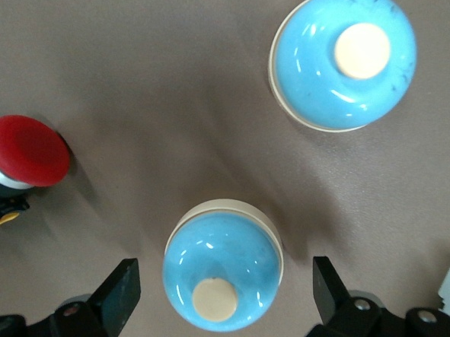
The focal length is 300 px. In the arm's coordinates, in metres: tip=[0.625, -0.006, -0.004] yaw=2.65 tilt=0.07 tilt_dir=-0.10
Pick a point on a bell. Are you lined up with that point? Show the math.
Bell: at (222, 264)
Where the gripper would land: (226, 262)
Offset right in the image ≈ 0.003 m
Offset up in the image ≈ 0.016 m
Image right, in the arm's axes = (cos(yaw), sin(yaw)) = (cos(2.65), sin(2.65)) = (-0.882, 0.472)
Image up, in the arm's axes = (-sin(yaw), cos(yaw)) = (-0.472, -0.882)
Move = offset right × image right + offset up × image up = 0.003 × (-0.882, 0.472) + 0.016 × (-0.472, -0.882) = (-0.010, -0.013) m
Goal = tip + move = (0.625, -0.006) + (-0.010, -0.013) = (0.615, -0.019) m
Length of the move = √((-0.010)² + (-0.013)²) = 0.016 m
Lined up (within 0.02 m)? 0.016 < 0.02, so yes
